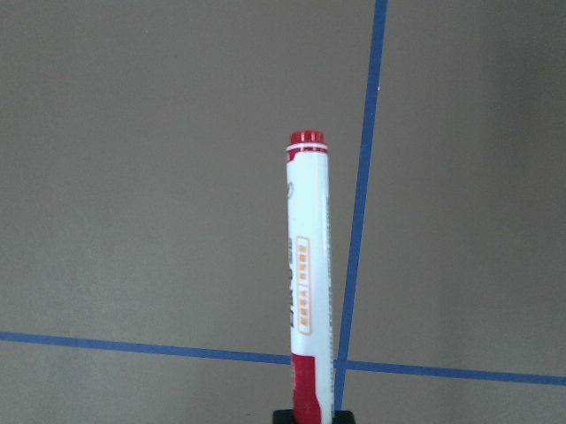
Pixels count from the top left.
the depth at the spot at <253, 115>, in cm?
36.5 cm
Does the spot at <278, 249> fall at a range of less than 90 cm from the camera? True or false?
true
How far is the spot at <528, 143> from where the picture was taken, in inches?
14.3 in
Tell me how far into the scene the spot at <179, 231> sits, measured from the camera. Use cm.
38.8 cm
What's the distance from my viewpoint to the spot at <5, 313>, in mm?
409 mm
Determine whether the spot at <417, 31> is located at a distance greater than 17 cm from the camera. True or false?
true
